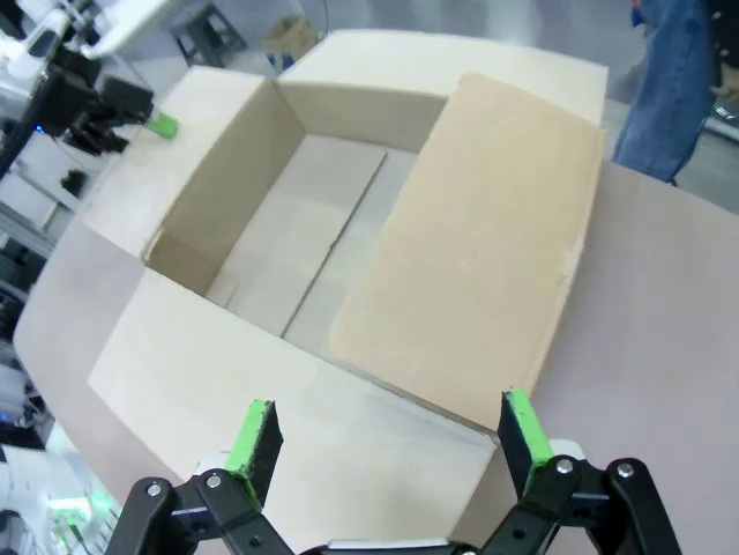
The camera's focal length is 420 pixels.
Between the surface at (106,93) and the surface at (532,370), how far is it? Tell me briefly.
42.6 cm or so.
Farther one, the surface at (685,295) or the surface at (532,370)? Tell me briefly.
The farther one is the surface at (685,295).
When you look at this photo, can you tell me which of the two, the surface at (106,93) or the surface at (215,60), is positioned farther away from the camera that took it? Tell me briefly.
That would be the surface at (215,60).
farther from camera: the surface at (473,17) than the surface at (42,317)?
Yes.
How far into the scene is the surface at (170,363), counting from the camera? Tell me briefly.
Roughly 30.9 cm.
